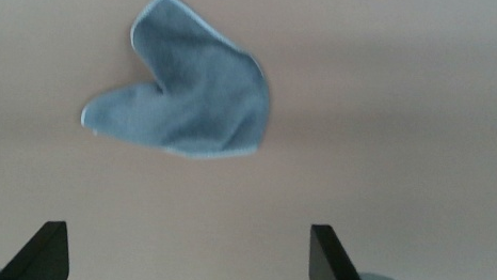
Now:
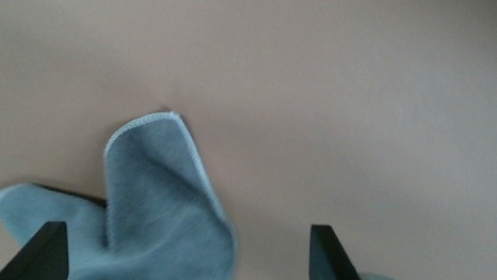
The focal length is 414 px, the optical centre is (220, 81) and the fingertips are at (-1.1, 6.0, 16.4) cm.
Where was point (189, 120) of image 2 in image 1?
out of view
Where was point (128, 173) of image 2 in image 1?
[152, 45]
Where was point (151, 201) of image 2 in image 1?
[178, 55]
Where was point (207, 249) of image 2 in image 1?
[237, 74]
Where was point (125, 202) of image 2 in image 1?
[159, 62]
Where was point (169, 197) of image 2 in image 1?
[188, 47]
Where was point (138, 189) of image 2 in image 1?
[164, 51]
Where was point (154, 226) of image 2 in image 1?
[189, 70]
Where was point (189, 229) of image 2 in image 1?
[215, 64]
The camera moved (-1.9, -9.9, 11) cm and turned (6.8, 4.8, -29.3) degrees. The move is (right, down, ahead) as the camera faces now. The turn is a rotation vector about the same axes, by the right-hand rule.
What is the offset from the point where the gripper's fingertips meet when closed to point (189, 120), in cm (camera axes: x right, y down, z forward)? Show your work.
Match in image 1: out of view, so can't triangulate
Estimated depth ~ 34.8 cm
Right of the camera = (x - centre x) * depth / focal length = (189 - 220) * 34.8 / 414 = -2.6 cm
Down from the camera = (y - centre y) * depth / focal length = (120 - 81) * 34.8 / 414 = 3.3 cm
From the fingertips = (right, down, depth) - fingertips = (-2.6, 3.3, 34.8) - (-1.1, 6.0, 16.4) = (-1.5, -2.7, 18.4) cm
Between the fingers? no
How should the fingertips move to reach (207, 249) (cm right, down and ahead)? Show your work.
Match in image 1: (237, 74)
Lens distortion: small
Corrected for the turn = (237, 74) rotated by (-6.8, -4.8, 29.3) degrees = (193, 122)
Disparity in y = 122 - 249 = -127 px
Pixels from centre = 122 - 81 = 41 px
Depth = (focal length * move down - pixels from centre * move ahead) / disparity = (414 * (-9.9) - 41 * 11) / (-127) = (-4098.6 - 451) / (-127) = -4549.6 / (-127) = 35.8 cm
Right of the camera = (x - centre x) * depth / focal length = (207 - 220) * 35.8 / 414 = -1.1 cm
Down from the camera = (y - centre y) * depth / focal length = (249 - 81) * 35.8 / 414 = 14.5 cm
From the fingertips = (right, down, depth) - fingertips = (-1.1, 14.5, 35.8) - (-1.1, 6.0, 16.4) = (0.0, 8.5, 19.4) cm
Between the fingers? no
